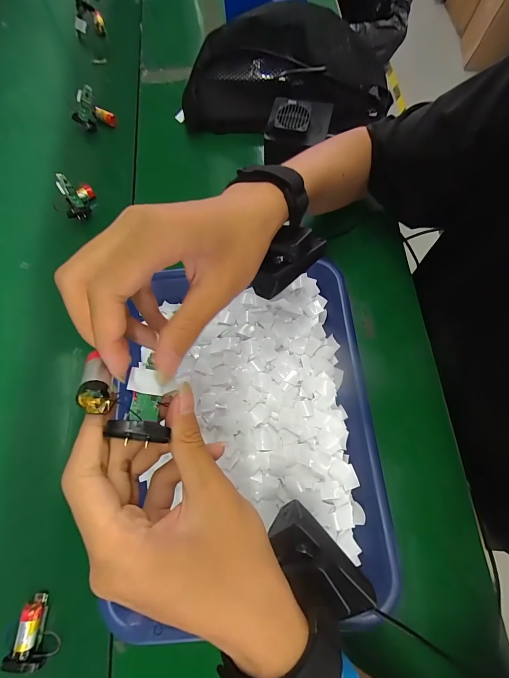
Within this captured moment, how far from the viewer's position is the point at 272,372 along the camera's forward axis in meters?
0.327

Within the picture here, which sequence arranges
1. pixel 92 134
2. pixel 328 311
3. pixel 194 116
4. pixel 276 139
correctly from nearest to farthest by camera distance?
pixel 328 311
pixel 276 139
pixel 194 116
pixel 92 134

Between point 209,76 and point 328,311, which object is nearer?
point 328,311

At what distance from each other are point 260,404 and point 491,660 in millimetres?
268

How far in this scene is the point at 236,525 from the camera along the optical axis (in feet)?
0.491

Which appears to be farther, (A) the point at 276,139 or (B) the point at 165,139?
(B) the point at 165,139

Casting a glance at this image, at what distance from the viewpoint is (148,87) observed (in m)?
0.489

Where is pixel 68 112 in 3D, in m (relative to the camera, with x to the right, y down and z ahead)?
(-0.273, -0.333, 0.456)

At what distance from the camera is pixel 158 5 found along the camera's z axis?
0.593 m

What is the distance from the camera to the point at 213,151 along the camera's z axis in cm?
48.8

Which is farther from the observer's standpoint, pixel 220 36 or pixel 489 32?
pixel 489 32

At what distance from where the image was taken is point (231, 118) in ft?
1.438

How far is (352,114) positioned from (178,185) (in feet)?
0.985

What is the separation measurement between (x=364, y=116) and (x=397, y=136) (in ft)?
0.725

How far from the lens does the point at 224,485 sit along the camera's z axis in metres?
0.162

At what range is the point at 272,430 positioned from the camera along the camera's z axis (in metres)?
0.312

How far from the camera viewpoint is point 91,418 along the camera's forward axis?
15.5 centimetres

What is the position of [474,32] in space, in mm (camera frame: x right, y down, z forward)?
(1029, -1437, 1451)

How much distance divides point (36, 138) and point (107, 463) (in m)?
0.529

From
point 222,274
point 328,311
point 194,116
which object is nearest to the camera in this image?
point 222,274

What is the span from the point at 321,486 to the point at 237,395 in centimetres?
11.8

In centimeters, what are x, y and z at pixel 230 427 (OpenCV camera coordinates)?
(-2.5, 9.0, 31.4)

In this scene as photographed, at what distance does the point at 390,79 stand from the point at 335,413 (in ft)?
6.146
